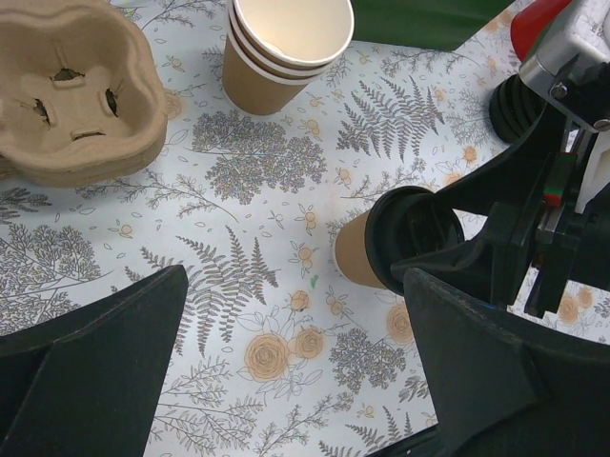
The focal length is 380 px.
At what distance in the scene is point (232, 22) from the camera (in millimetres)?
251

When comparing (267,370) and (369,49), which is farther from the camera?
(369,49)

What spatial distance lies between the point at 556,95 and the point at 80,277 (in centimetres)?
31.2

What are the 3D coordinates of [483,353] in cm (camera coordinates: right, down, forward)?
(4.4, 2.8, 8.7)

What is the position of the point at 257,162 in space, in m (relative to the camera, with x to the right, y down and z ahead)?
(-0.037, -0.065, 0.351)

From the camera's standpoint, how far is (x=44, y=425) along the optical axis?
0.224 feet

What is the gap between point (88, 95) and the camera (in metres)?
0.265

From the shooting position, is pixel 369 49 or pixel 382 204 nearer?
pixel 382 204

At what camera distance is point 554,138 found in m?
0.207

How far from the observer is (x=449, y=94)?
0.459 m

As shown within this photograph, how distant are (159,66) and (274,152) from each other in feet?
0.416

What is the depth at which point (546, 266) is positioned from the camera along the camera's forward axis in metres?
0.180

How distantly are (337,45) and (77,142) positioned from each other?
0.183 m

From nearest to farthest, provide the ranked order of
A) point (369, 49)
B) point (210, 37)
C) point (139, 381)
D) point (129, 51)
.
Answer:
point (139, 381) → point (129, 51) → point (210, 37) → point (369, 49)

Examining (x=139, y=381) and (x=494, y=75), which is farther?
(x=494, y=75)

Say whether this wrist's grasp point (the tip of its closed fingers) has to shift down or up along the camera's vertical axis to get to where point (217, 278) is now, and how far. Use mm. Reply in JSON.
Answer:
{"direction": "down", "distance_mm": 22}

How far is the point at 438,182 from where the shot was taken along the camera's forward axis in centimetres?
43.1

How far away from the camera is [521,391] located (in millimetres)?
72

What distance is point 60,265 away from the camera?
0.280 metres

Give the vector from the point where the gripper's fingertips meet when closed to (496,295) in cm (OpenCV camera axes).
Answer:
(9.8, 1.3, 3.1)

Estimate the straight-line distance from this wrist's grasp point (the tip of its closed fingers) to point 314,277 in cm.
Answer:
20.7

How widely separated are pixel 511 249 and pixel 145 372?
0.147 meters

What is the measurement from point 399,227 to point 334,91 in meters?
0.193

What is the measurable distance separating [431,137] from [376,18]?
144 mm

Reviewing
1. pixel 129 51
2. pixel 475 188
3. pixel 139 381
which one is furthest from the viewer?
pixel 475 188

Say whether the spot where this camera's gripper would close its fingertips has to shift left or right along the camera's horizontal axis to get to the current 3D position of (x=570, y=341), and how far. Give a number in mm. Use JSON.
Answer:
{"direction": "right", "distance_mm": 58}

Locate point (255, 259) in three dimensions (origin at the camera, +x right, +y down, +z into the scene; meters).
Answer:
(-0.037, 0.025, 0.337)
